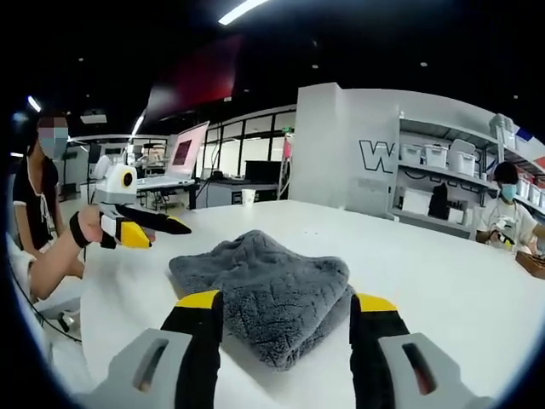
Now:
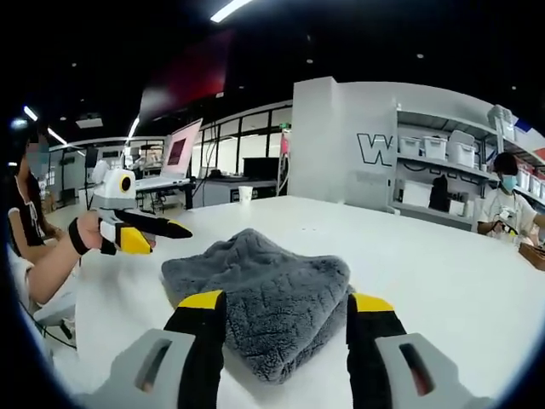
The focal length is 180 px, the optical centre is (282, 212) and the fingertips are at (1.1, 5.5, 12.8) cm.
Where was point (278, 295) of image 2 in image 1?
[286, 289]
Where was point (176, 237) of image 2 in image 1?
[176, 233]
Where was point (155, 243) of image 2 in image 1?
[154, 238]
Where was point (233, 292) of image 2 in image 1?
[243, 287]
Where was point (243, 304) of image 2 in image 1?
[253, 297]
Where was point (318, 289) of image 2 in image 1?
[320, 285]
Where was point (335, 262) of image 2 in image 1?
[335, 262]
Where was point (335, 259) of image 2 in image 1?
[335, 260]
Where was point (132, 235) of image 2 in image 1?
[132, 230]
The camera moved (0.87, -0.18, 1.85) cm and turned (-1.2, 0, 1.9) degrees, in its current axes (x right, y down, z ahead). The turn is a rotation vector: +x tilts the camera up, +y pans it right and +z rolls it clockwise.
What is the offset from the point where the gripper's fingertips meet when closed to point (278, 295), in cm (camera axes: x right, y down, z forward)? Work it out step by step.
In image 1: (286, 289)
Lens distortion: small
Corrected for the turn = (286, 289) rotated by (1.2, 0, -1.9) degrees = (288, 284)
Disparity in y = 284 - 295 = -11 px
Pixels from centre = 284 - 212 = 72 px
Depth = (focal length * move down - pixels from centre * move ahead) / disparity = (180 * (-0.18) - 72 * 1.85) / (-11) = (-32.4 - 133.2) / (-11) = -165.6 / (-11) = 15.1 cm
Right of the camera ≈ -0.3 cm
Down from the camera ≈ 7.5 cm
Offset = (right, down, depth) - fingertips = (-0.3, 7.5, 15.1) - (1.1, 5.5, 12.8) = (-1.4, 2.0, 2.3) cm
Between the fingers? no
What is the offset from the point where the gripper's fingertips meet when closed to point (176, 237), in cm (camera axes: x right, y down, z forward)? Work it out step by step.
In image 1: (176, 233)
Lens distortion: too large to triangulate
Depth by eye ≈ 26.4 cm
Right of the camera ≈ -17.8 cm
Down from the camera ≈ 4.2 cm
Offset = (right, down, depth) - fingertips = (-17.8, 4.2, 26.4) - (1.1, 5.5, 12.8) = (-18.9, -1.3, 13.6) cm
Between the fingers? no
